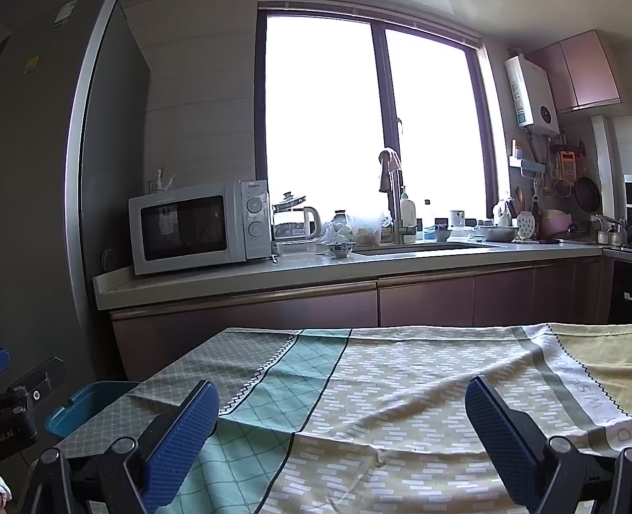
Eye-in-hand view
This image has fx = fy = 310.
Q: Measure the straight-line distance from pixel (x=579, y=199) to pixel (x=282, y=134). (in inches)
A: Approx. 78.1 in.
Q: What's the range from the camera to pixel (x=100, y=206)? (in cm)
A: Approx. 73.6 cm.
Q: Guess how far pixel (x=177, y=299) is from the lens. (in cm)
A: Approx. 69.6 cm.
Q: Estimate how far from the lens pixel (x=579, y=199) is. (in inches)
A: Approx. 59.4 in.
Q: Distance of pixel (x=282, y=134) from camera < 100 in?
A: Yes.
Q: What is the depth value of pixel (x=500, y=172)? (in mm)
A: Approx. 1664 mm.
